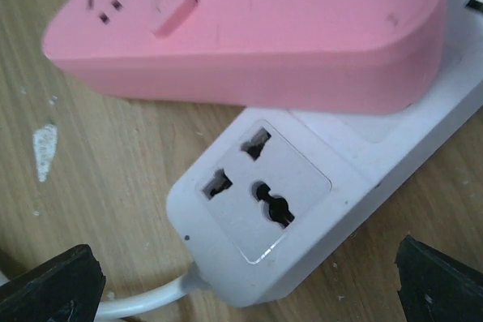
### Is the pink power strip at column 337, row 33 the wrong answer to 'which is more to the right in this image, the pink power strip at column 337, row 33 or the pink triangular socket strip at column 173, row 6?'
No.

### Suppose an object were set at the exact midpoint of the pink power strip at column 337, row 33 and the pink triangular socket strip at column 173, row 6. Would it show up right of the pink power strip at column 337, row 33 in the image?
No.

